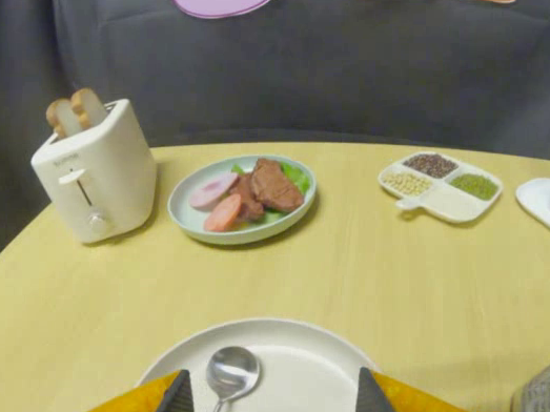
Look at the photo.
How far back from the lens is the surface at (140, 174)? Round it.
51 cm.
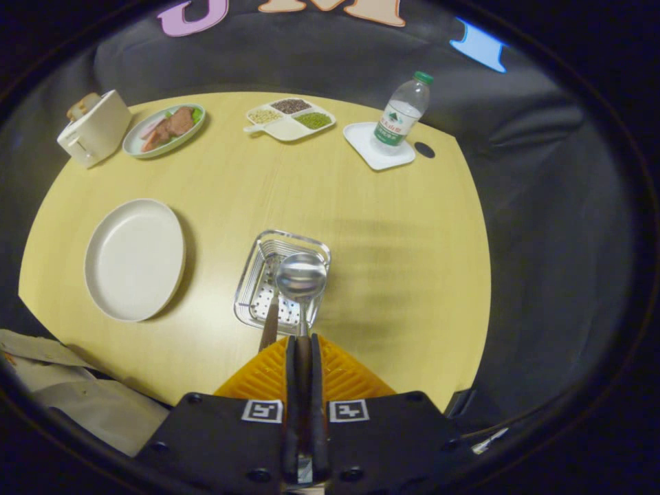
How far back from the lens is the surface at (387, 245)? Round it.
35 cm.
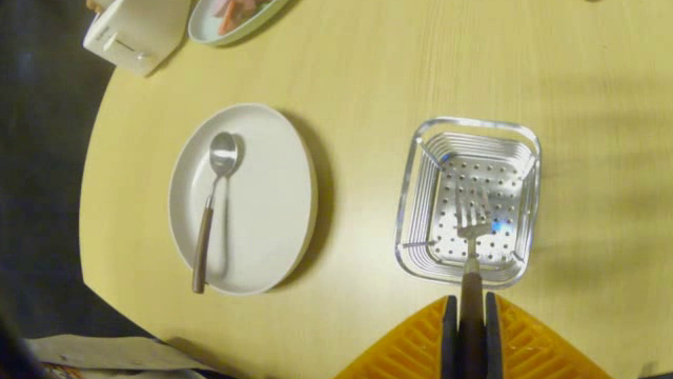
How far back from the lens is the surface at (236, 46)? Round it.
46 cm.
